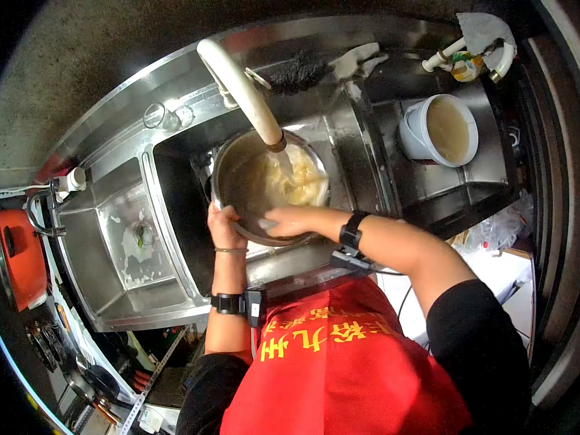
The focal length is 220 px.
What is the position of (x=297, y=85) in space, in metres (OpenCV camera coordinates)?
(0.011, -0.293, 0.432)

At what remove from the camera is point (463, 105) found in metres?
0.521

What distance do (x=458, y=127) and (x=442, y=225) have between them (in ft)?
1.222

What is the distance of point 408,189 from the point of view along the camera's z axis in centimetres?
75.8

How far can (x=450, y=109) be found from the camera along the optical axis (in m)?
0.553

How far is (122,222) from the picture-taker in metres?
0.740

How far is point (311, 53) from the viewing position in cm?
40.4

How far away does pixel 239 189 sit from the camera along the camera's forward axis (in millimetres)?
518

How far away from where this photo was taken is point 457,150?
58.1 centimetres

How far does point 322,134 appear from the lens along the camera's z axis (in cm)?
71.5

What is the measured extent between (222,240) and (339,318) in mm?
227

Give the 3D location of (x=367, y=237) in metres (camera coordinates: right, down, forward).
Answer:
(0.114, 0.031, 0.314)

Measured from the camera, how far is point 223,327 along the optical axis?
0.335m

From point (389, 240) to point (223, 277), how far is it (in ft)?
0.900

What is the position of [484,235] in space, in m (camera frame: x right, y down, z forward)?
(1.344, 0.144, 1.106)

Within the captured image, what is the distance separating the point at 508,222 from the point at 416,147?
1245 mm

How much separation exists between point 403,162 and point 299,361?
0.766 meters
